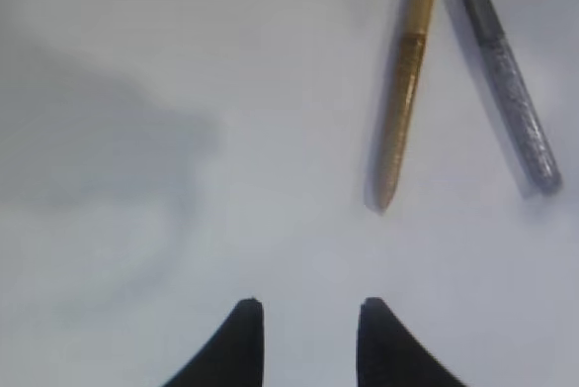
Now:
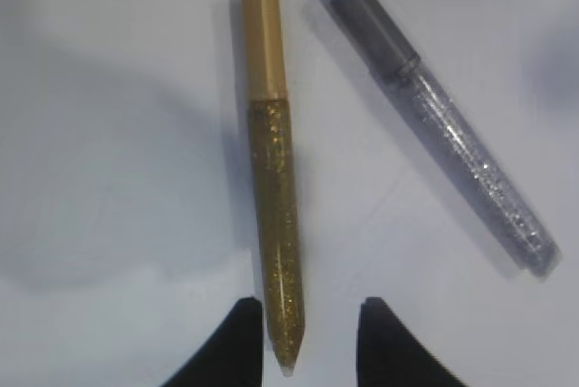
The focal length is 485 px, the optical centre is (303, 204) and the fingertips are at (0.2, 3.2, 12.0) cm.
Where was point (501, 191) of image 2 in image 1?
[533, 126]
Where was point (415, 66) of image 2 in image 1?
[500, 38]
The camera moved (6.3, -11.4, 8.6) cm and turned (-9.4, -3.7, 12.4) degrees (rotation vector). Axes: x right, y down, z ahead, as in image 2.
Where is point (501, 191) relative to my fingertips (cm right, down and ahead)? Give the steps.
Same point in image 1: (533, 126)
Lens distortion: small
Corrected for the turn = (533, 126) rotated by (9.4, 3.7, -12.4) degrees = (552, -19)
Disparity in y = -19 - 191 = -210 px
Pixels from centre = -19 - 204 = -223 px
Depth = (focal length × move down - pixels from centre × move ahead) / disparity = (485 × (-11.4) - (-223) × 8.6) / (-210) = (-5529 - (-1917.8)) / (-210) = -3611.2 / (-210) = 17.2 cm
Right of the camera = (x - centre x) × depth / focal length = (501 - 303) × 17.2 / 485 = 7.0 cm
Down from the camera = (y - centre y) × depth / focal length = (191 - 204) × 17.2 / 485 = -0.5 cm
Offset = (right, down, depth) - fingertips = (7.0, -0.5, 17.2) - (0.2, 3.2, 12.0) = (6.8, -3.7, 5.2) cm
Between the fingers? no
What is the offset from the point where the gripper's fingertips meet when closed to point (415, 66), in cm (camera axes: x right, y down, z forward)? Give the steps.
Same point in image 1: (500, 38)
Lens distortion: small
Corrected for the turn = (500, 38) rotated by (9.4, 3.7, -12.4) degrees = (501, -111)
Disparity in y = -111 - 66 = -177 px
Pixels from centre = -111 - 204 = -315 px
Depth = (focal length × move down - pixels from centre × move ahead) / disparity = (485 × (-11.4) - (-315) × 8.6) / (-177) = (-5529 - (-2709)) / (-177) = -2820 / (-177) = 15.9 cm
Right of the camera = (x - centre x) × depth / focal length = (415 - 303) × 15.9 / 485 = 3.7 cm
Down from the camera = (y - centre y) × depth / focal length = (66 - 204) × 15.9 / 485 = -4.5 cm
Offset = (right, down, depth) - fingertips = (3.7, -4.5, 15.9) - (0.2, 3.2, 12.0) = (3.5, -7.7, 3.9) cm
Between the fingers? no
